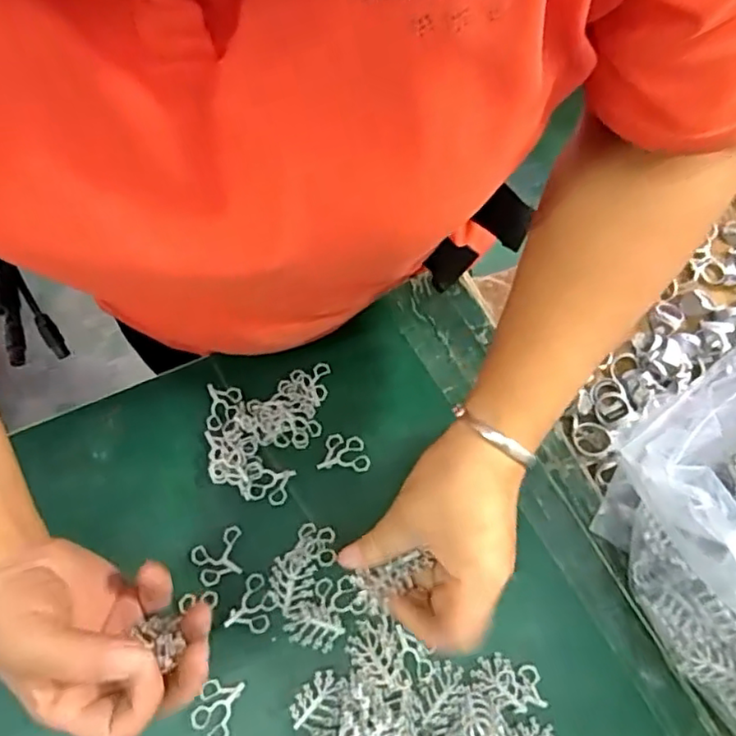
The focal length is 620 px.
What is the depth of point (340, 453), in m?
0.431
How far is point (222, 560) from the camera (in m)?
0.403
